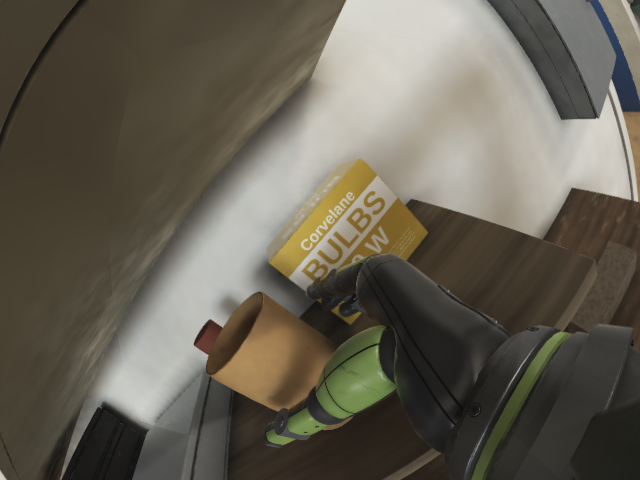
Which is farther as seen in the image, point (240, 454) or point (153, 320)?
point (153, 320)

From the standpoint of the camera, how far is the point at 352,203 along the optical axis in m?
0.247

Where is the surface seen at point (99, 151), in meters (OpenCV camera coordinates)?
(-0.070, -0.028, 0.061)

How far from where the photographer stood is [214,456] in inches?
8.96

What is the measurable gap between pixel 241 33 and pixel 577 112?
2.030 feet

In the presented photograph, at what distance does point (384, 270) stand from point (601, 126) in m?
0.874

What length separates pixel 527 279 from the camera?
14.2 cm

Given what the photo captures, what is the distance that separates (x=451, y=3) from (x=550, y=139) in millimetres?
328

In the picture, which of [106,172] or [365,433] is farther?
[365,433]

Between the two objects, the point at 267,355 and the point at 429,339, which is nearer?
the point at 429,339

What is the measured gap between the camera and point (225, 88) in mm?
117

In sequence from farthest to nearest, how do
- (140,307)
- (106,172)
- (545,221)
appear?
1. (545,221)
2. (140,307)
3. (106,172)

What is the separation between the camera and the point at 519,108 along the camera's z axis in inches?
13.68

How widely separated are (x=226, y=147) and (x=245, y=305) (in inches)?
5.73

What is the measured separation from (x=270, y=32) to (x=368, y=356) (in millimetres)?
147

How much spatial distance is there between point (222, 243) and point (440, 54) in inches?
16.51

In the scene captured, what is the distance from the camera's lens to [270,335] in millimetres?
161

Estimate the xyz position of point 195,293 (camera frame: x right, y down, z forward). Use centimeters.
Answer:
(-17.5, 7.5, 34.4)

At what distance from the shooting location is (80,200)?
0.221 ft

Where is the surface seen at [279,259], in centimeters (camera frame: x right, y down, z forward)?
(-3.7, 1.8, 24.1)

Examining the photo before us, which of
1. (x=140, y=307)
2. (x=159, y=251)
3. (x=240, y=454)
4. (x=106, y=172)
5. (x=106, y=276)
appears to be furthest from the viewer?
(x=140, y=307)

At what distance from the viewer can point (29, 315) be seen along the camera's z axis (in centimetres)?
6.1

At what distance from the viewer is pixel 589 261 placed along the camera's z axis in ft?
0.346
